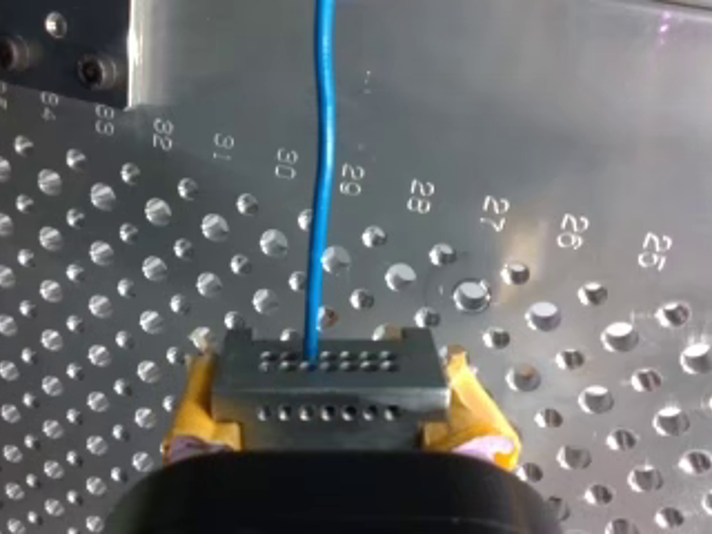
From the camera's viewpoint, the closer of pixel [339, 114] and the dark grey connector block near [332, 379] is the dark grey connector block near [332, 379].
